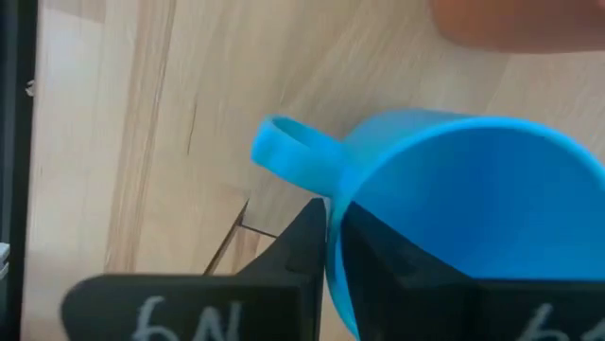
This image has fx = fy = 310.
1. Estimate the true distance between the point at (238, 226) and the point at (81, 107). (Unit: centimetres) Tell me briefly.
About 13.9 cm apart.
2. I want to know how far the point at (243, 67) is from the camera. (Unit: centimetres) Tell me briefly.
20.2 cm, roughly.
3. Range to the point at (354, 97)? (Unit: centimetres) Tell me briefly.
Close to 20.1 cm.
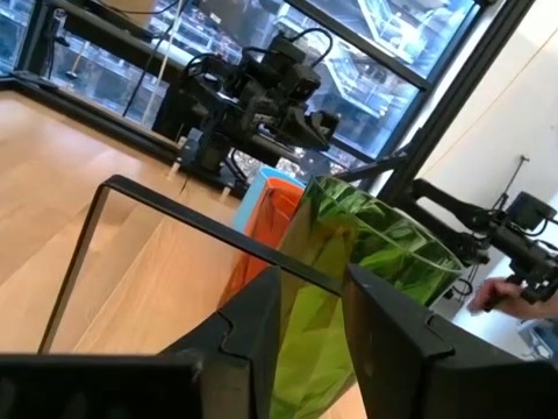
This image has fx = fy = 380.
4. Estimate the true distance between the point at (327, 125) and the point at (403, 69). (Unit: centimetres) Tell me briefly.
About 186.6 cm apart.
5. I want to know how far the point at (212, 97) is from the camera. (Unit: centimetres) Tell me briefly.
75.5 cm, roughly.
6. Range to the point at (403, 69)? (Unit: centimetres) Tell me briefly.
Close to 226.5 cm.
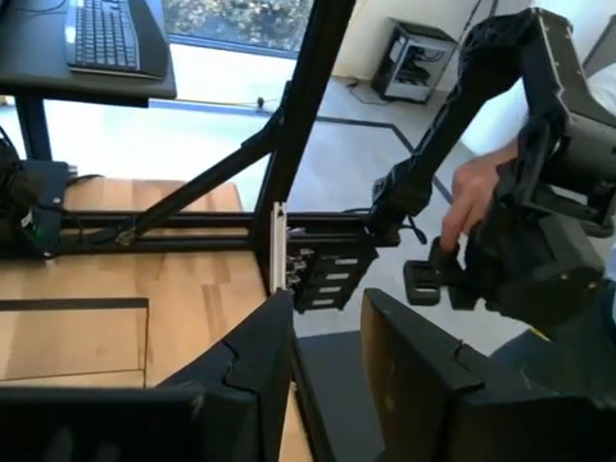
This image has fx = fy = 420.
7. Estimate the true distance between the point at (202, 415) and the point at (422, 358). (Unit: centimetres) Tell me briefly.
About 4.4 cm apart.
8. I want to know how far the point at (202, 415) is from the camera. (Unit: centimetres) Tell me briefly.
3.4 cm, roughly.
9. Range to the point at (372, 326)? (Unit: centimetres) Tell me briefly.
Close to 9.4 cm.
